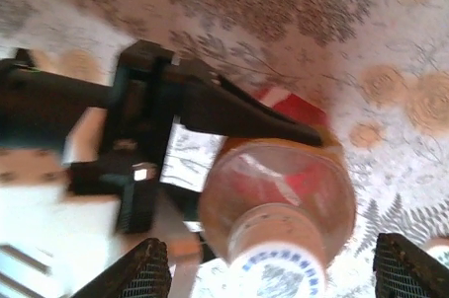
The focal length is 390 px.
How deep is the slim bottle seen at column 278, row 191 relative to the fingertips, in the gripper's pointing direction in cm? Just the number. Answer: 5.3
